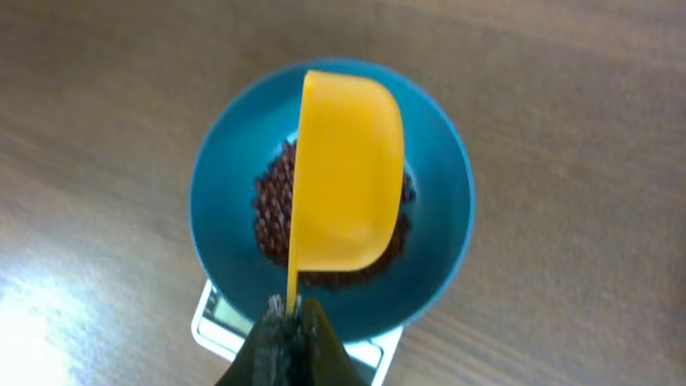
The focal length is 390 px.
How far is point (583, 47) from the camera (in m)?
0.313
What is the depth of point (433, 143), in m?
0.241
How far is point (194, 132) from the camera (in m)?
0.371
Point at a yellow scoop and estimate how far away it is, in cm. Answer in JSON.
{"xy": [347, 168], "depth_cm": 9.8}
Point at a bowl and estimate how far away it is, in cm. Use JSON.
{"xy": [377, 306], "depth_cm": 24.1}
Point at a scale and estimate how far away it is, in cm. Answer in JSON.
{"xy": [222, 326], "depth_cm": 31.3}
